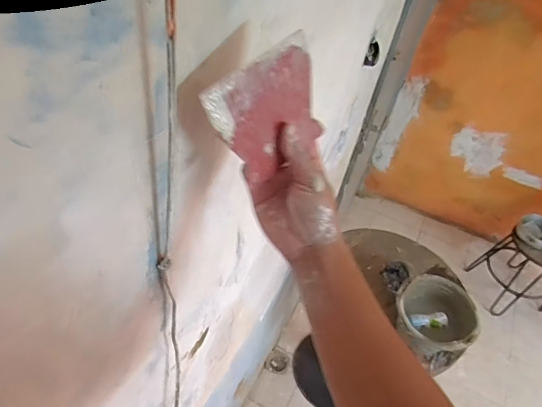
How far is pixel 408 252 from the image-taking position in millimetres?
1766

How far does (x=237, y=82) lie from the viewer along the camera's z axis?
353 mm

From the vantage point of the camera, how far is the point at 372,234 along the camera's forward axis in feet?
5.87

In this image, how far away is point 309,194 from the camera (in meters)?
0.40

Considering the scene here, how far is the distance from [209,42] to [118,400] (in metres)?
0.47

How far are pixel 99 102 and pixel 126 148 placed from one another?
0.183ft

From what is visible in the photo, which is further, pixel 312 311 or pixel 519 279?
pixel 519 279

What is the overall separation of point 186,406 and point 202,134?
2.559ft

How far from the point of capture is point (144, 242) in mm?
409

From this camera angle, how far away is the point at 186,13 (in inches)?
12.70

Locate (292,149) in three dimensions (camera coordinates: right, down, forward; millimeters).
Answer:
(20, -52, 401)

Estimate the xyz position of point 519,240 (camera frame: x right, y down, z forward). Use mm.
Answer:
(1356, 202, 2399)

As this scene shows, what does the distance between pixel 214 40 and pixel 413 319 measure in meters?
1.31

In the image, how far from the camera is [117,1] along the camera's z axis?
0.24 m

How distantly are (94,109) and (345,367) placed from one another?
1.034 feet

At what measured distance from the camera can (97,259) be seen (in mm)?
341

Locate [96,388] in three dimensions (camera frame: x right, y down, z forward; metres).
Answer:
(-0.199, 0.211, 0.457)

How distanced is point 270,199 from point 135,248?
0.15 m

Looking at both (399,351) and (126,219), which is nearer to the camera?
(126,219)

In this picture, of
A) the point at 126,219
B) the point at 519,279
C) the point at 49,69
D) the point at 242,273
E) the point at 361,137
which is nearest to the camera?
the point at 49,69

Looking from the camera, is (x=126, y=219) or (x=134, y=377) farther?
(x=134, y=377)

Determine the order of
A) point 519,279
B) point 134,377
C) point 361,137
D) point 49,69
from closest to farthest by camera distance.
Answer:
point 49,69, point 134,377, point 361,137, point 519,279

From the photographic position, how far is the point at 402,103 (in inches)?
103.49
